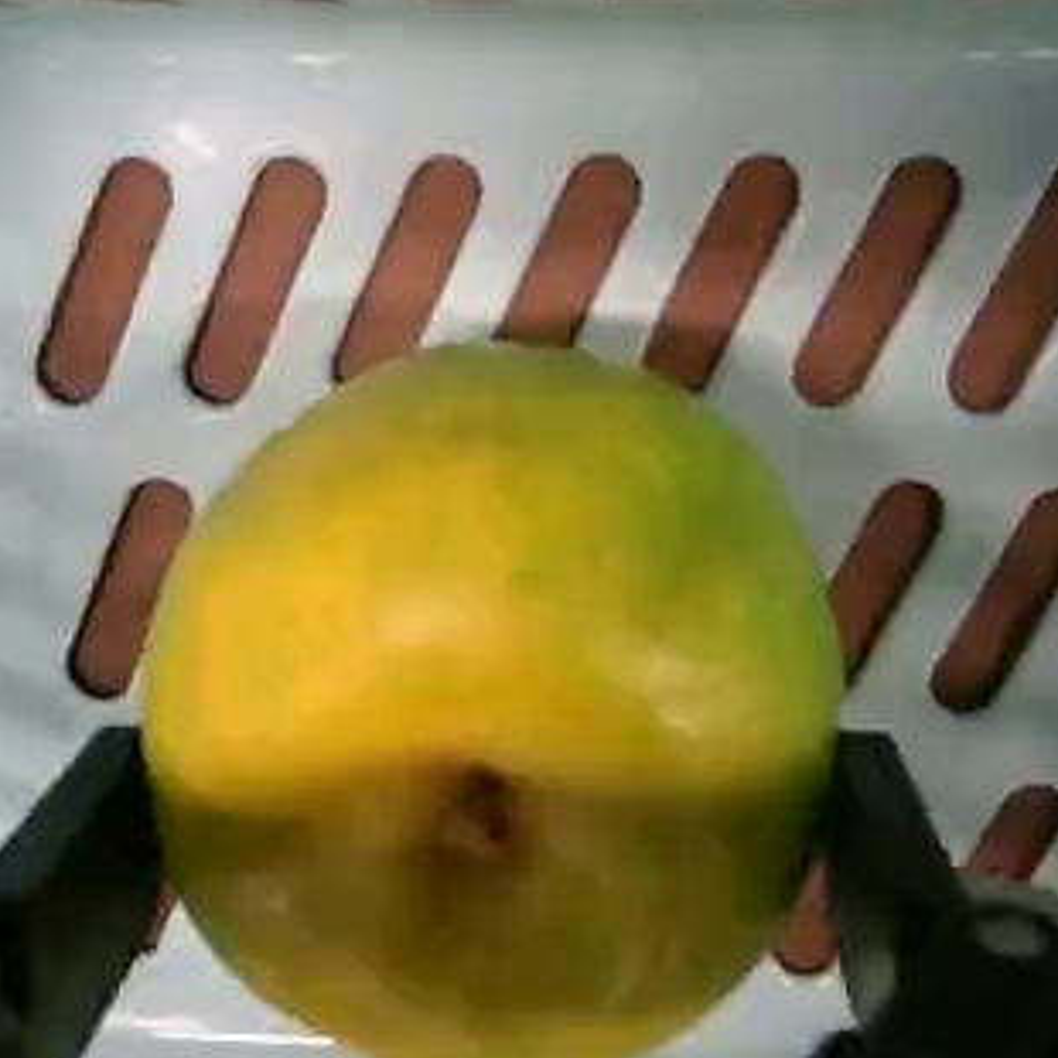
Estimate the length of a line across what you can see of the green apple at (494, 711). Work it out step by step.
Physical span ~ 7.0 cm
Edge pixels: (151, 622), (821, 796)
Span in the image = sqrt((821 - 151)**2 + (796 - 622)**2) = 692 px
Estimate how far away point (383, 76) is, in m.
0.180
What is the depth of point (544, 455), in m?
0.130
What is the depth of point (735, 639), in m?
0.128
